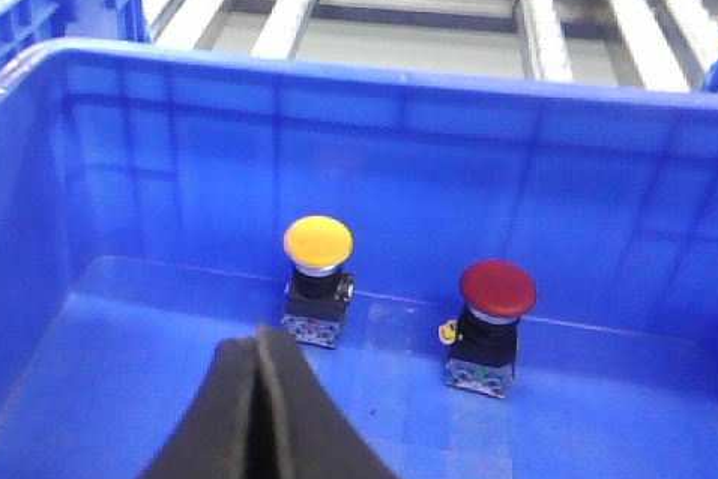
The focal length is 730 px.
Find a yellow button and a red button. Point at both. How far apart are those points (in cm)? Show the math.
Yellow button: pixel (319, 242), depth ≈ 39.0 cm
Red button: pixel (496, 287), depth ≈ 36.7 cm
Offset across the image ≈ 8.8 cm
Depth offset = 39.0 - 36.7 = 2.3 cm
Straight-line distance = √(offset across the image² + depth offset²) = √(8.8² + 2.3²) = 9.1 cm
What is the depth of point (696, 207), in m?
0.37
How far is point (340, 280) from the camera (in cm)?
41.3
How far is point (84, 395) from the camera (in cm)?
40.0
